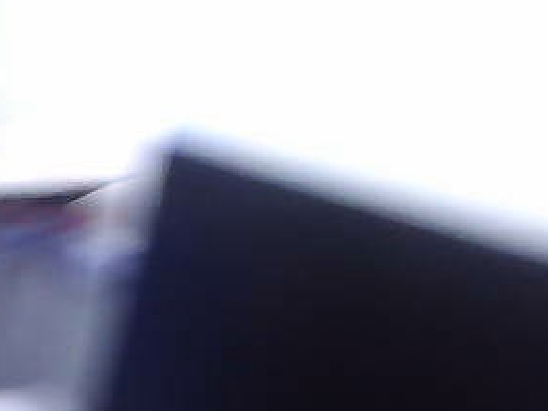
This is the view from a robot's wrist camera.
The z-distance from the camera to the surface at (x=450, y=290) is 0.467 m.
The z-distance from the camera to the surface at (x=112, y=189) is 0.853 m.
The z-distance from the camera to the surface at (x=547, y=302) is 0.433 m.
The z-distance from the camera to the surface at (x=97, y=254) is 0.834 m.
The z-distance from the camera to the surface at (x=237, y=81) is 0.717 m.
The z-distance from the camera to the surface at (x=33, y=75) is 0.906 m.
